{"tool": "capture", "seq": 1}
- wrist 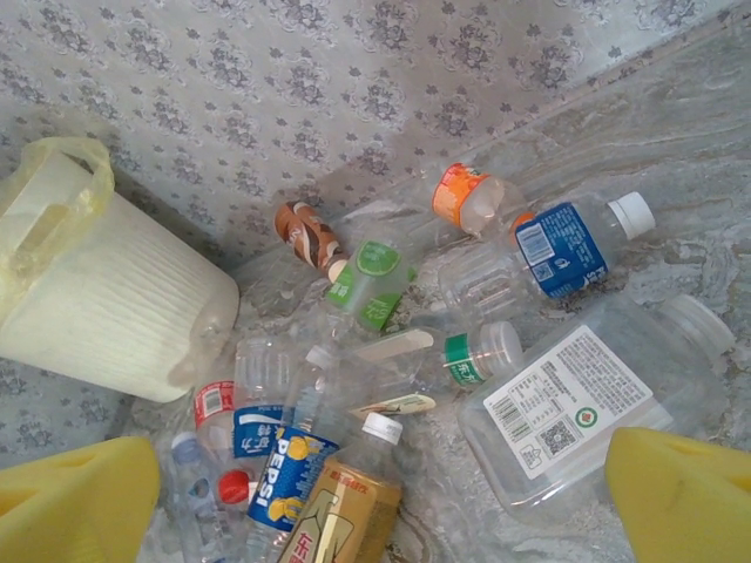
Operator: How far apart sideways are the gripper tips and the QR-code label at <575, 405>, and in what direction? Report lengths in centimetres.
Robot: 11.7 to the right
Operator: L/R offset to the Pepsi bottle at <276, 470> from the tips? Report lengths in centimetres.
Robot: 8.4 to the left
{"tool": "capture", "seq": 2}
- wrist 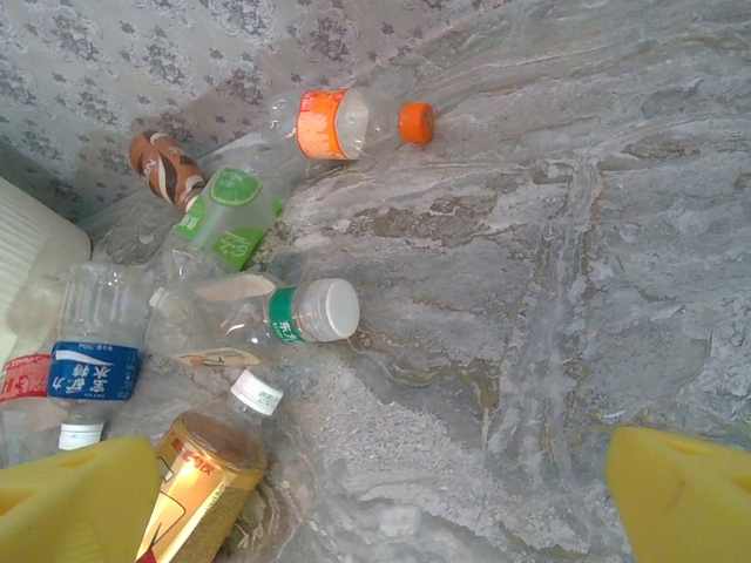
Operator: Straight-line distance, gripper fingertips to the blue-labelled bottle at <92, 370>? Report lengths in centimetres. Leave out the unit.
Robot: 37.4
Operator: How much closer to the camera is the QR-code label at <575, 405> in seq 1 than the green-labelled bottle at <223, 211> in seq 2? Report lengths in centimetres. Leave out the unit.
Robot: 11.4
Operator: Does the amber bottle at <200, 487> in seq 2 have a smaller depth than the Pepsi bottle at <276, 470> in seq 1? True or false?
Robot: true
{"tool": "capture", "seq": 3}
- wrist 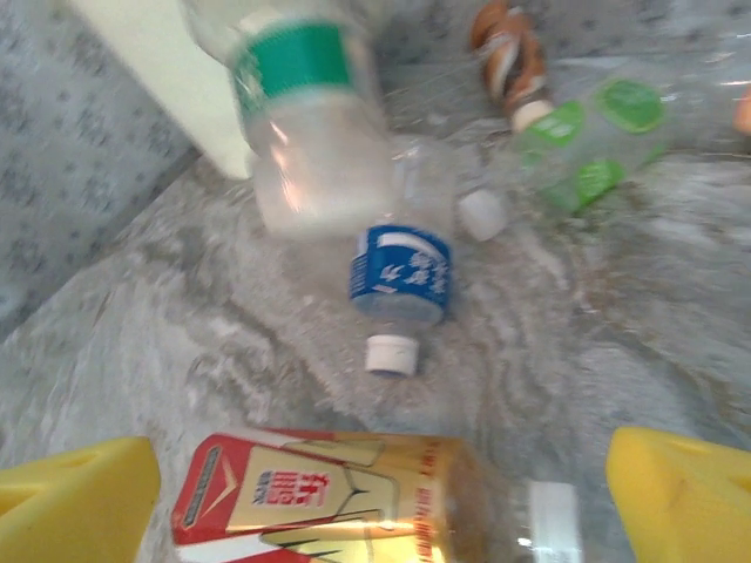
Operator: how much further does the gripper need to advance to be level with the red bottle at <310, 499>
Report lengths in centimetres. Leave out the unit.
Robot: 6.7
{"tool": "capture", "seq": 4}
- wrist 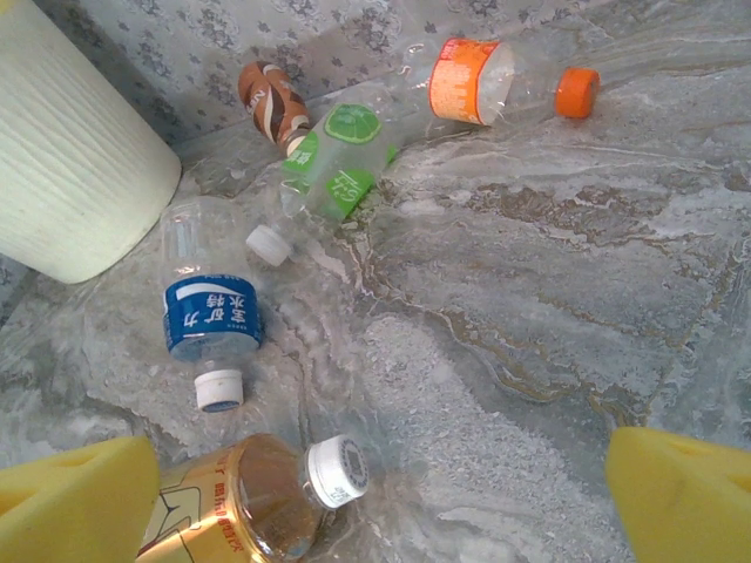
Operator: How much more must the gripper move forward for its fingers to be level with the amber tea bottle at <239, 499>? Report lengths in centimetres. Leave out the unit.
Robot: 7.5
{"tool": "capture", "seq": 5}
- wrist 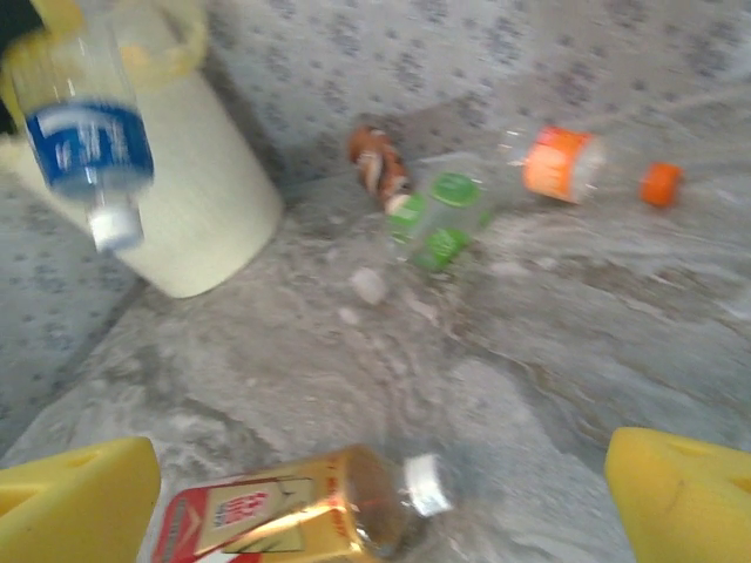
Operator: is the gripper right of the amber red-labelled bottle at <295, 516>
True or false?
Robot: true
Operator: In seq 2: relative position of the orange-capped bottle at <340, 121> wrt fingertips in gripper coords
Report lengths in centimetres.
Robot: 2.9 to the left, then 3.1 up, then 32.3 forward
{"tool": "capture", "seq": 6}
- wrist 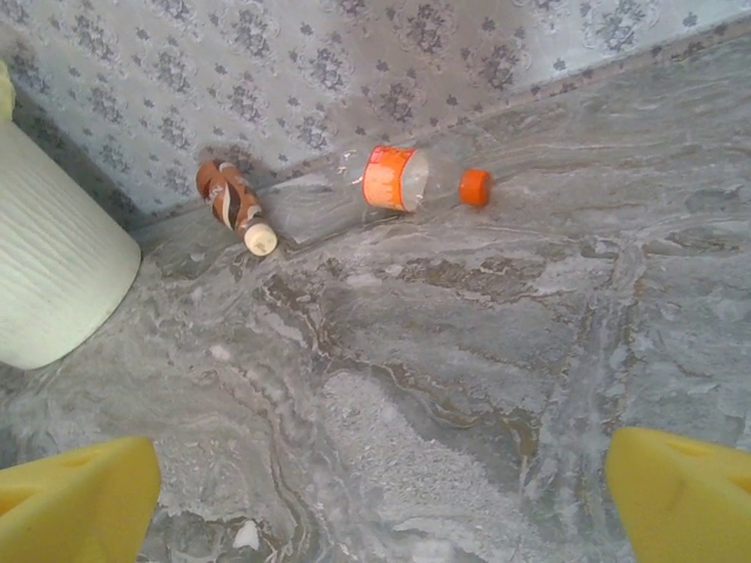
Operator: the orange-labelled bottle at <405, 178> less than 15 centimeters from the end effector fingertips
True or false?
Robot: false
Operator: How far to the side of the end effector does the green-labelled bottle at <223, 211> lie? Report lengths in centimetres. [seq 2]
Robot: 12.9 to the left
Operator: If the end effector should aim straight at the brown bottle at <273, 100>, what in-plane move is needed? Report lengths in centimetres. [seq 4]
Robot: 10.1 to the left, then 4.2 up
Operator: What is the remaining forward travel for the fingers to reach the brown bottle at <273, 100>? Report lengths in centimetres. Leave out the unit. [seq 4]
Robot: 41.5
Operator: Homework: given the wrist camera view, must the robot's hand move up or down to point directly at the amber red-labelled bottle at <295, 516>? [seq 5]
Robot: down
